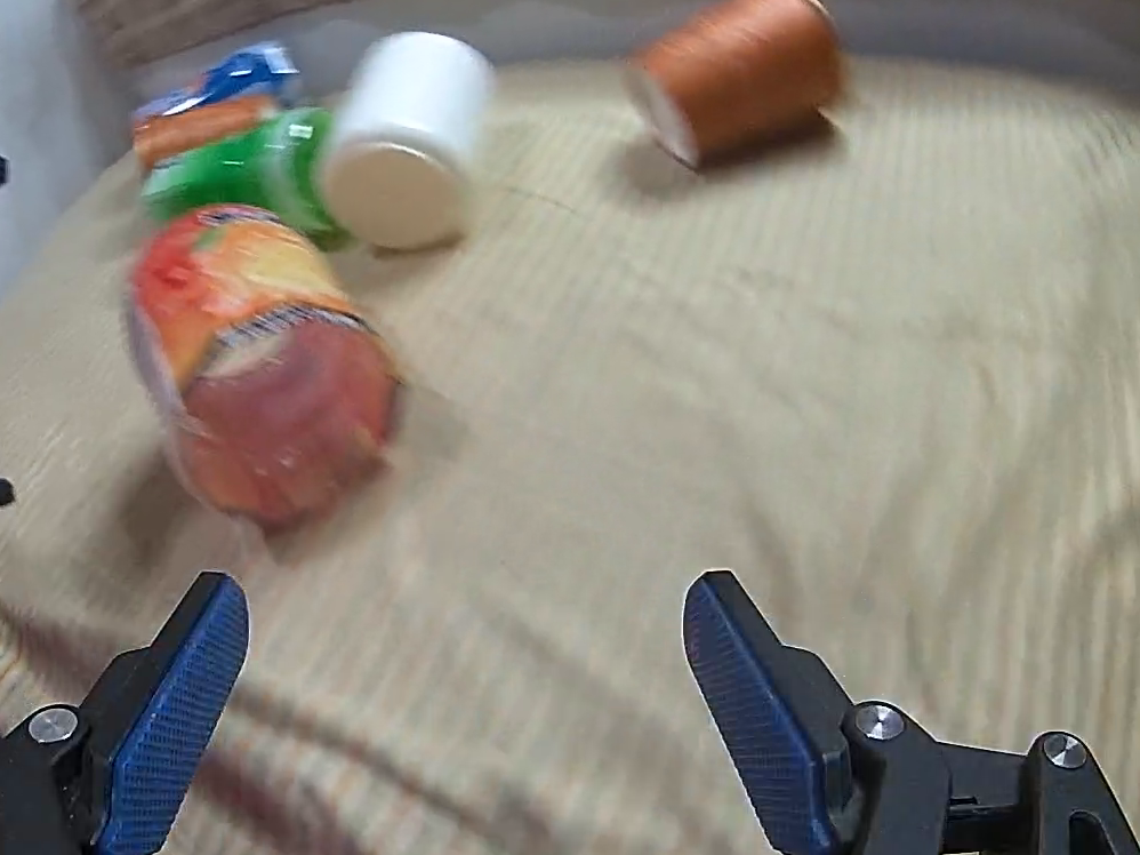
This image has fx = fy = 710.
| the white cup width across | 63 mm |
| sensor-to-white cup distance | 280 mm |
